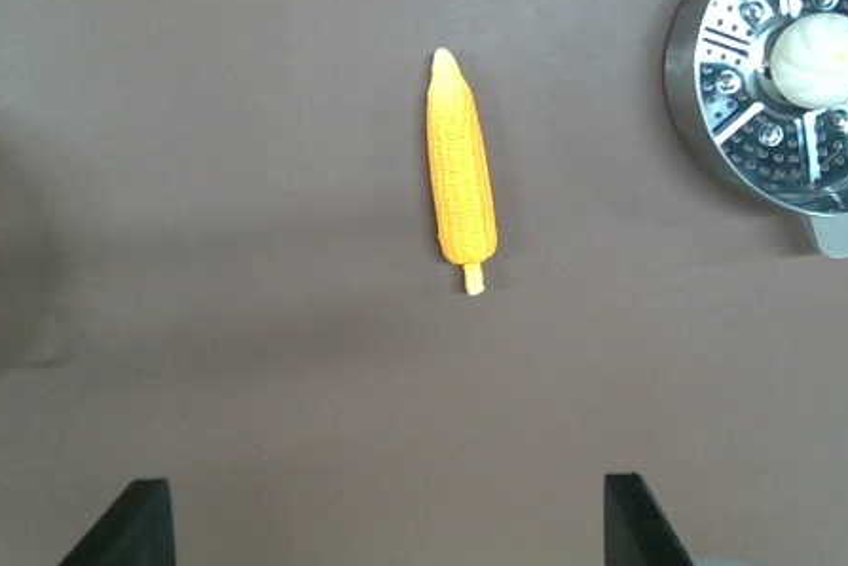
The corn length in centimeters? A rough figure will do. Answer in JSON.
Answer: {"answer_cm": 21}
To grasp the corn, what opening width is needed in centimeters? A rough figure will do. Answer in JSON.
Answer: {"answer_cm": 5}
